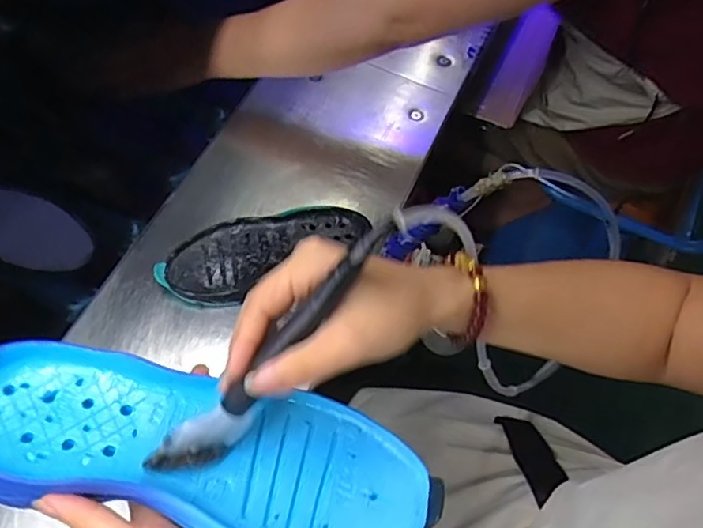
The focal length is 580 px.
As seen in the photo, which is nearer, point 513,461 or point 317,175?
point 513,461

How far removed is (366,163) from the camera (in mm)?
680

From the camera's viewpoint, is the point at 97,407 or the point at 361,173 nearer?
the point at 97,407

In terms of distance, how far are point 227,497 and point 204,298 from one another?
28.5 centimetres

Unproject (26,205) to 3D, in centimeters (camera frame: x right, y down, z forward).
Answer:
(-35.1, -6.3, 62.5)

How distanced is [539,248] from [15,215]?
1014 millimetres

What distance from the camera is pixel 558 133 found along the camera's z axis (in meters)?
0.851

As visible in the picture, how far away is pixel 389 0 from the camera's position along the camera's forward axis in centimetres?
55.5

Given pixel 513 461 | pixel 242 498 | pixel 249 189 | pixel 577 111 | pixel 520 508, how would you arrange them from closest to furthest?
pixel 242 498 → pixel 520 508 → pixel 513 461 → pixel 249 189 → pixel 577 111

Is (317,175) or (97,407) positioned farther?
(317,175)

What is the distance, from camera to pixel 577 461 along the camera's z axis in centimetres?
46.5

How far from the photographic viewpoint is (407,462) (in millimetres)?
321

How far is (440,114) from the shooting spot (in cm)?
73.9

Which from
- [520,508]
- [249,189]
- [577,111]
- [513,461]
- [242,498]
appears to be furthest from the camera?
[577,111]

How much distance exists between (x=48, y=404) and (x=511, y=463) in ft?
1.098

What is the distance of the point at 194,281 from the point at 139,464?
0.930 feet

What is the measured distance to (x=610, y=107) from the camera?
78.2cm

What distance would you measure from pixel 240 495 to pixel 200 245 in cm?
32.9

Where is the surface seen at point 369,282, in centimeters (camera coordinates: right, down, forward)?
(0.9, 0.9, 28.9)

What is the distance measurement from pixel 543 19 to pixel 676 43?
168 mm

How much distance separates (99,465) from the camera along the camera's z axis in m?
0.300

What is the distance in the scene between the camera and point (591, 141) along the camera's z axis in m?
0.831

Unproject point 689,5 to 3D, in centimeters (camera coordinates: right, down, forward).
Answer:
(37.6, -28.7, 64.2)
